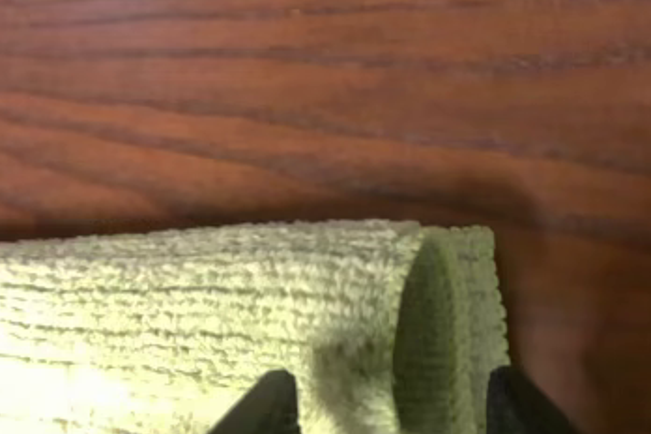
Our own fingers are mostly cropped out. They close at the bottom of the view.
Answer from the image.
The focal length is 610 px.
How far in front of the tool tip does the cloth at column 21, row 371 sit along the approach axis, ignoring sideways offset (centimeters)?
Approximately 3.8 centimeters.
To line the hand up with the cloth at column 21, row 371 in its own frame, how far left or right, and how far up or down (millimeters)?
The gripper should go 85 millimeters to the left and 25 millimeters down.
